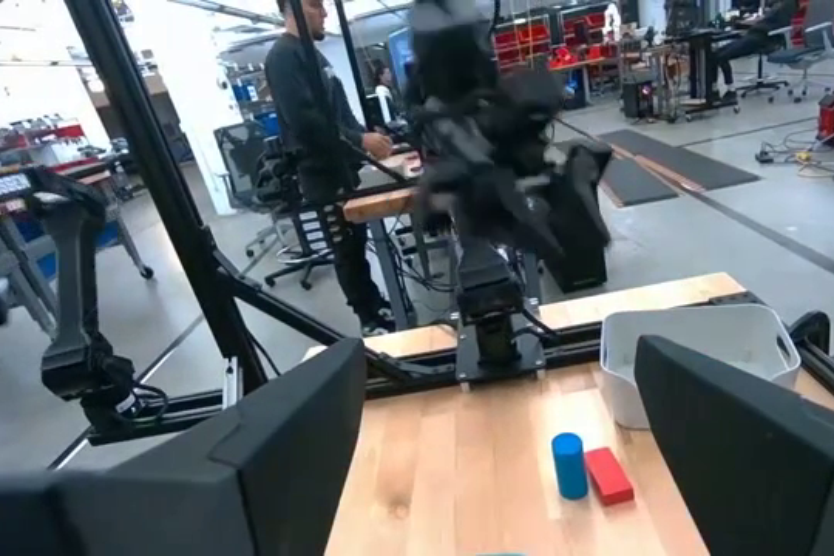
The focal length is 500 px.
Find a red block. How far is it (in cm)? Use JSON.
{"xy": [609, 478], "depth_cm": 48.5}
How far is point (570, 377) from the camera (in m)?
0.662
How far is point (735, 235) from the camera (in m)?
2.788
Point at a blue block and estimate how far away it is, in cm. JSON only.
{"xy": [567, 445], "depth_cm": 47.6}
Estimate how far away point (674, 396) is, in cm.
9.1
